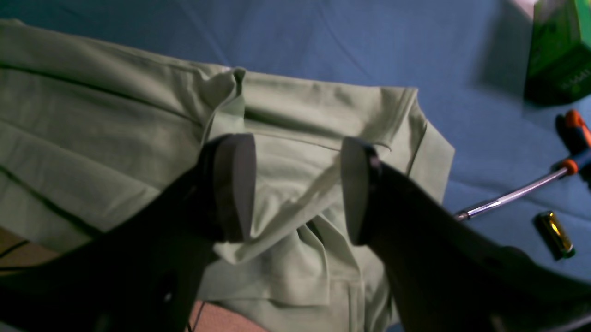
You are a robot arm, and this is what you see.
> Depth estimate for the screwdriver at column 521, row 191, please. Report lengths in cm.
24.8 centimetres
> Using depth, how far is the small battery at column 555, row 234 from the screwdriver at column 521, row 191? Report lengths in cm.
4.8 centimetres
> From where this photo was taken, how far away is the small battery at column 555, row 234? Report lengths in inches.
9.3 inches
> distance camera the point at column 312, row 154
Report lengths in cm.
23.7 centimetres
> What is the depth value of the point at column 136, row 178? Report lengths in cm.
22.4 centimetres
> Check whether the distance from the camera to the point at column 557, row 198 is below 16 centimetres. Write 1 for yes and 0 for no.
0
